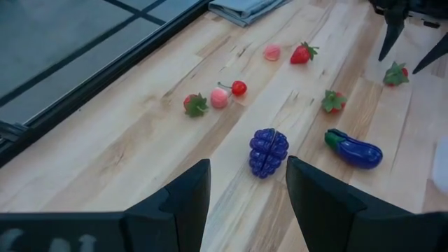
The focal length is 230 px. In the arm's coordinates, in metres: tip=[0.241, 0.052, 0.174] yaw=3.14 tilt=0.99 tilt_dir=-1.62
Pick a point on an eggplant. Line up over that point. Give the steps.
Eggplant: pixel (353, 148)
Where the gripper would land: (226, 241)
Gap right in the image ≈ 0.166 m
Gap up in the image ≈ 0.104 m
Image right, in the arm's axes = (cos(yaw), sin(yaw)) = (cos(3.14), sin(3.14)) = (-1.000, 0.002)
Image up, in the arm's axes = (-sin(yaw), cos(yaw)) = (-0.002, -1.000)
Move = gap right × image right + gap up × image up = 0.166 × (-1.000, 0.002) + 0.104 × (-0.002, -1.000) = (-0.166, -0.104) m
Goal = tip + move = (0.241, 0.052) + (-0.166, -0.104) = (0.075, -0.052) m
Length of the move = √((-0.166)² + (-0.104)²) = 0.196 m
Lined up to begin with (within 0.02 m)? 0.196 ≥ 0.02, so no
